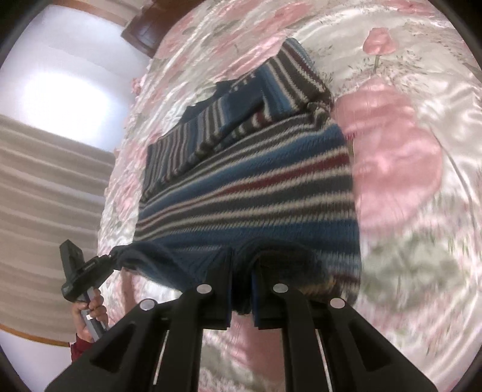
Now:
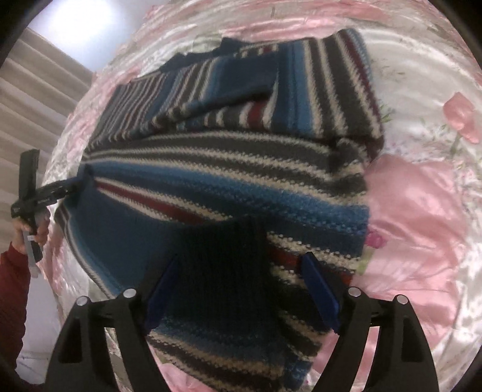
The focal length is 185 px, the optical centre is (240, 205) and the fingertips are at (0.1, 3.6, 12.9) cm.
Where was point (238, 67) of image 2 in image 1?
[237, 97]
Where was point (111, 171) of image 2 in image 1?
[174, 199]
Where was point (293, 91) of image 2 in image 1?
[274, 94]
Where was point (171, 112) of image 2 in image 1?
[209, 139]
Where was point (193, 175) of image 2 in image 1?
[240, 165]
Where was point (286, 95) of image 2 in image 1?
[271, 98]
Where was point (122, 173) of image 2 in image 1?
[184, 195]
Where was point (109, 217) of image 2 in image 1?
[185, 224]
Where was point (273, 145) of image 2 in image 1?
[278, 127]
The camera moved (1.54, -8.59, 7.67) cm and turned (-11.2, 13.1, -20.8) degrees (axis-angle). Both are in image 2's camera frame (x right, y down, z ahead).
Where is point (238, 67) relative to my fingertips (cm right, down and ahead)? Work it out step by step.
Same point in image 1: (237, 97)
Lens distortion: too large to triangulate
Depth ≈ 18.3 cm
Right of the camera ≈ -0.3 cm
Down from the camera ≈ -17.1 cm
Offset = (right, down, depth) - fingertips = (-0.3, -17.1, 18.3) - (0.1, 3.6, 12.9) = (-0.4, -20.7, 5.4) cm
Would closing now pinch that exact spot? no
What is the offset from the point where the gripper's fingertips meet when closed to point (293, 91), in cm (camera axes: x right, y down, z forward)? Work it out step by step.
Same point in image 1: (274, 94)
Lens distortion: too large to triangulate
Depth ≈ 14.5 cm
Right of the camera ≈ 4.9 cm
Down from the camera ≈ -10.7 cm
Offset = (right, down, depth) - fingertips = (4.9, -10.7, 14.5) - (0.1, 3.6, 12.9) = (4.8, -14.3, 1.6) cm
Would closing now pinch that exact spot? no
